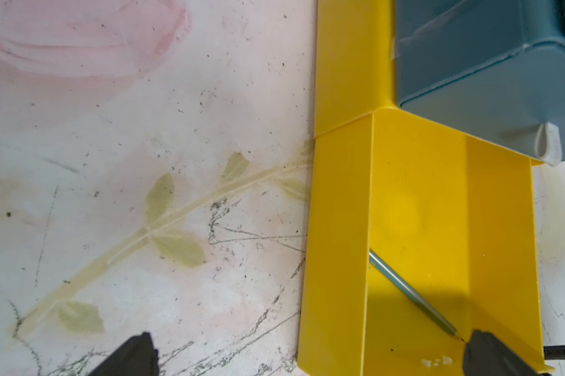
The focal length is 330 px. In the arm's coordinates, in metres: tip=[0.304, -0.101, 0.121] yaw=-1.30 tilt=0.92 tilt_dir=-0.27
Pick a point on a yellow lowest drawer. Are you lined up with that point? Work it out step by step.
Yellow lowest drawer: at (421, 193)
Going straight down, the gripper lands at: (203, 314)
Offset right in the image ≈ 0.176 m
Offset up in the image ≈ 0.079 m
Image right, in the arm's axes = (cos(yaw), sin(yaw)) = (cos(-1.30), sin(-1.30)) = (0.267, -0.964)
Image up, in the arm's axes = (-sin(yaw), cos(yaw)) = (0.964, 0.267)
Move = offset right · image right + offset up · image up = 0.176 · (0.267, -0.964) + 0.079 · (0.964, 0.267) = (0.123, -0.149) m
Goal = tip + move = (0.304, -0.101) + (0.123, -0.149) = (0.427, -0.250) m
Length of the move = √(0.123² + (-0.149)²) = 0.193 m
Lined up (within 0.02 m)? 0.193 ≥ 0.02, so no
